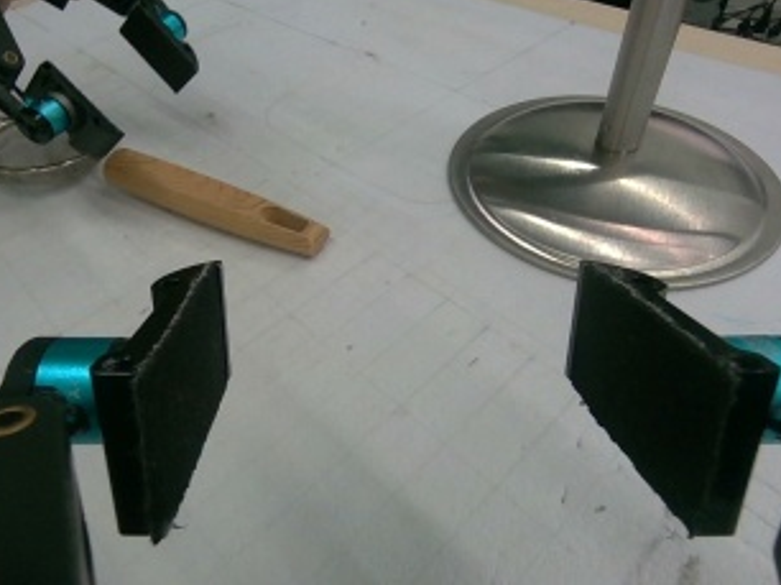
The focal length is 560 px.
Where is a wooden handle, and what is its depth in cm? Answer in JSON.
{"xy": [164, 182], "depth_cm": 25.7}
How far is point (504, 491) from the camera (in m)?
0.165
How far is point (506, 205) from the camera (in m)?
0.248
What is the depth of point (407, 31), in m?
0.396
